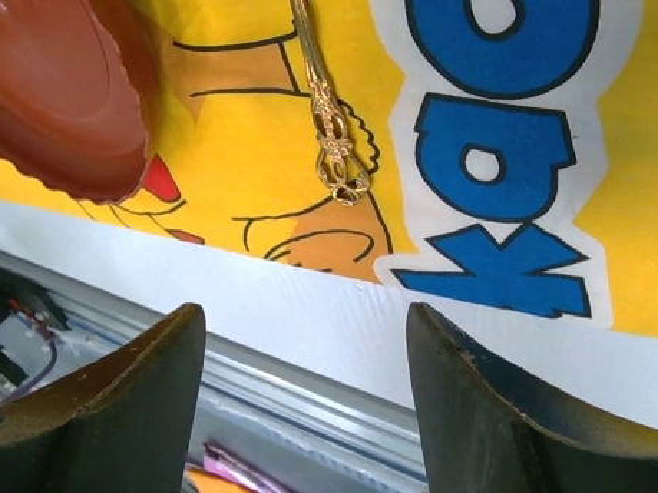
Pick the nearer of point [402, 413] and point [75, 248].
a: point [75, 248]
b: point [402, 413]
b
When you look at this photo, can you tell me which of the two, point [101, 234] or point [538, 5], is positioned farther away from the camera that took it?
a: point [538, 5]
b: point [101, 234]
b
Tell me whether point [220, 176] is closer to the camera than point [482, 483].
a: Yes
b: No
b
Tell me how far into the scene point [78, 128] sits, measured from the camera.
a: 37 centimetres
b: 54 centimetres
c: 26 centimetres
c
